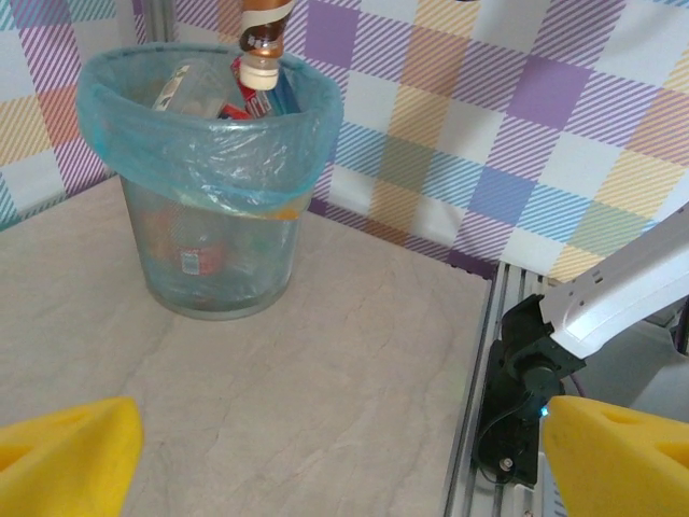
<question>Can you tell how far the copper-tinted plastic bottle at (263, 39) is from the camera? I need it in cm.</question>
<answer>Approx. 38.2 centimetres</answer>
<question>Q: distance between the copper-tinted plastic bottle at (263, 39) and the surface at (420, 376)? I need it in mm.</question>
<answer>Approx. 425 millimetres</answer>
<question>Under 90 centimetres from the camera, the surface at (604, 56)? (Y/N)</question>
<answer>Y</answer>
